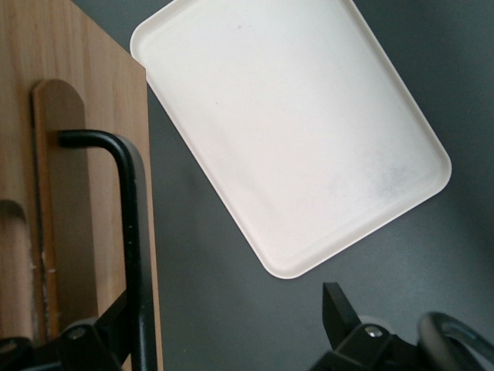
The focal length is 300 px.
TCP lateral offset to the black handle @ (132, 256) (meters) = left by 0.039
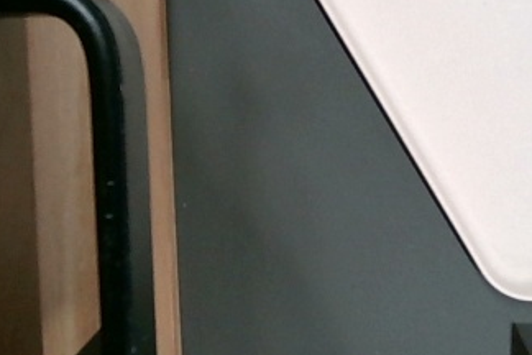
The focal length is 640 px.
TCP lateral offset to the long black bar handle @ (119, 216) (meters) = left by 0.037
